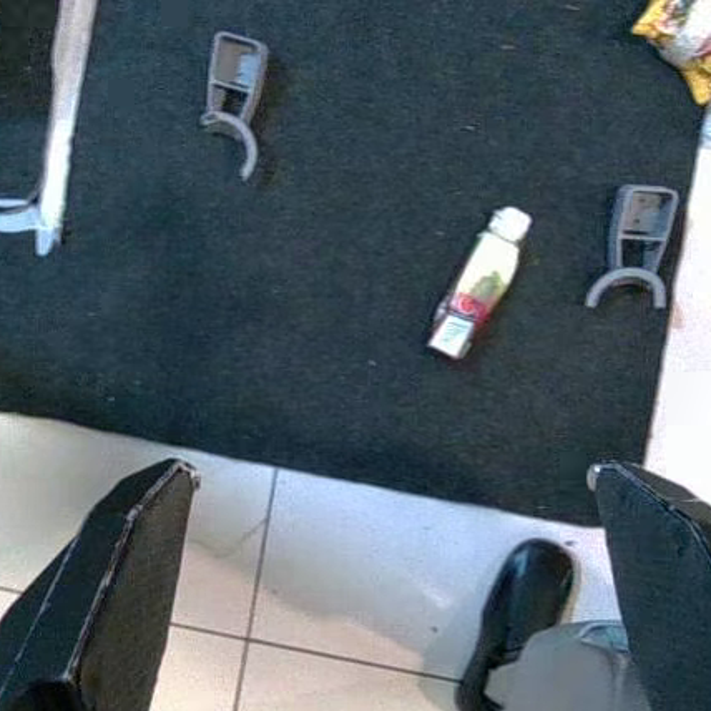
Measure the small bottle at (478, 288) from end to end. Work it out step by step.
Actual span ≈ 15.6 cm
Edge pixels: (442, 355), (520, 212)
Span in the image = √((520 - 442)² + (355 - 212)²) = 163 px
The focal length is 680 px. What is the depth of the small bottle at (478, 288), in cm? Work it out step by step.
Depth = focal length × actual span / span in the image = 680 × 15.6 / 163 = 65.1 cm
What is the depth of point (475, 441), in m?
0.647
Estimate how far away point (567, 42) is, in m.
0.635
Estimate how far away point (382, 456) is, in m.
0.659
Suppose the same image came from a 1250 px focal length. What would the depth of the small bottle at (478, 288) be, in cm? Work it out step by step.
Depth = focal length × actual span / span in the image = 1250 × 15.6 / 163 = 119.6 cm
